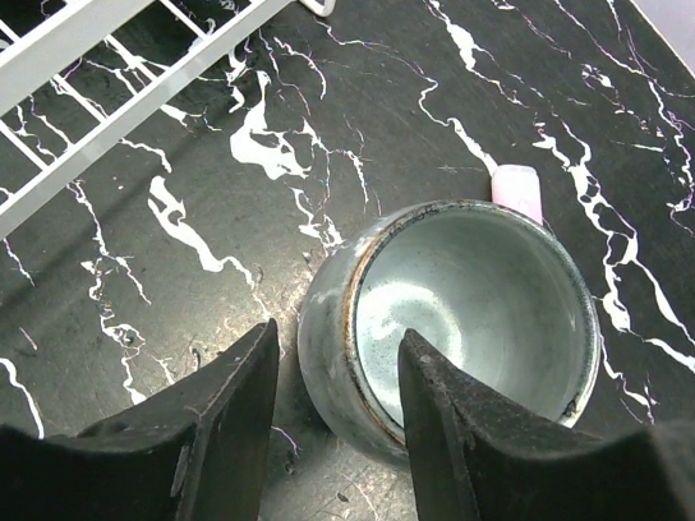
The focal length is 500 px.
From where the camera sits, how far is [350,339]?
0.463ft

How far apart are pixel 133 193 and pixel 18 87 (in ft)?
0.334

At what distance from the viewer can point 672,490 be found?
0.031 m

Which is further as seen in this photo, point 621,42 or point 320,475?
point 621,42

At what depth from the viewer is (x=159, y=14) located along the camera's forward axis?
0.247m

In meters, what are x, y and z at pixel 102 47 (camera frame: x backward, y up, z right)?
(-0.238, 0.101, -0.117)

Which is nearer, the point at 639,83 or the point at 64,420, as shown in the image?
the point at 64,420

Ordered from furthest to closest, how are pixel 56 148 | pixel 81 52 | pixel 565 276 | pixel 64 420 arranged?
pixel 56 148, pixel 64 420, pixel 565 276, pixel 81 52

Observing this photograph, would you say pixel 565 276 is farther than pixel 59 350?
No

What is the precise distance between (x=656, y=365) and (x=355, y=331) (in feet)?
0.623

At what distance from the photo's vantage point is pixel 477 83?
0.269m

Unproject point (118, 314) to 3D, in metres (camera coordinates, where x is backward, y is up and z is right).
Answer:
(-0.212, -0.023, -0.098)

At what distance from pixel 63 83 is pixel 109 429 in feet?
0.694

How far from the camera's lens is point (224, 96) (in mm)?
243

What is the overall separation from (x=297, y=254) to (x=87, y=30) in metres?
0.125

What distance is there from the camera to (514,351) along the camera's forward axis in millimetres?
184

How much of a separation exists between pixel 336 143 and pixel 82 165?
0.380 feet

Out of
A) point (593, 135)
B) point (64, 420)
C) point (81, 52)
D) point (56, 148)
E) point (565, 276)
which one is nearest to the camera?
point (81, 52)

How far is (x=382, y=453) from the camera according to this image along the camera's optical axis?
146mm

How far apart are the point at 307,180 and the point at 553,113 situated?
0.465 feet

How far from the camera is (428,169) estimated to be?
25.3 centimetres

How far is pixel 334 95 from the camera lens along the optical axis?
0.830ft

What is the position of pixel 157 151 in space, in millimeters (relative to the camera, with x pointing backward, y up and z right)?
(-231, 50, -88)
